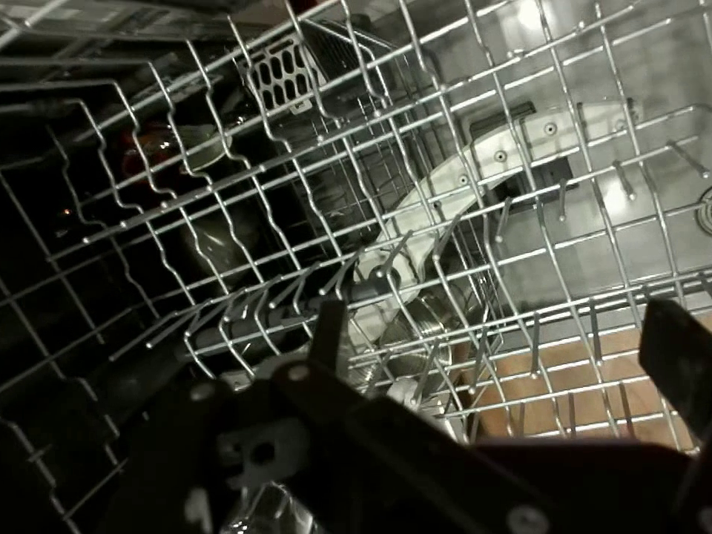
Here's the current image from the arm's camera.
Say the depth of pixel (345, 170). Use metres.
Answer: 0.441 metres
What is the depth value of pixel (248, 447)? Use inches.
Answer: 4.5 inches
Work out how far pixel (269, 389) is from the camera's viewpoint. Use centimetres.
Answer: 11.5 centimetres
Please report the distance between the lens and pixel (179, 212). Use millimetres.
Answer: 512 millimetres
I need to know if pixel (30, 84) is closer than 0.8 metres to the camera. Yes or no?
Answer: yes
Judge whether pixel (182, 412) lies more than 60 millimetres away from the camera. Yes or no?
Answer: yes
